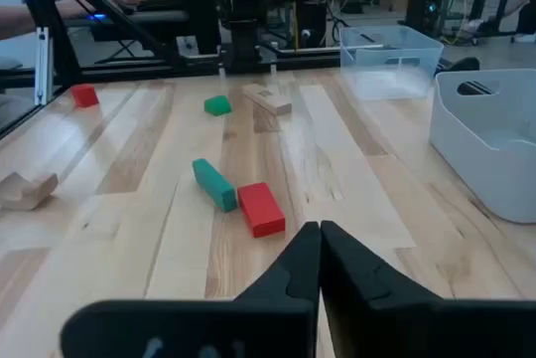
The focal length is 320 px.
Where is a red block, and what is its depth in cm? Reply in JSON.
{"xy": [257, 202], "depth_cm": 30.5}
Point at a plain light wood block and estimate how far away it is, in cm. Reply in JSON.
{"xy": [275, 102], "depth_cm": 51.5}
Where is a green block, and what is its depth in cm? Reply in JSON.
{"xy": [217, 187], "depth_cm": 31.3}
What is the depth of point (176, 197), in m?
0.34
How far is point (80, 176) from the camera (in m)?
0.37
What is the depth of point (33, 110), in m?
0.54
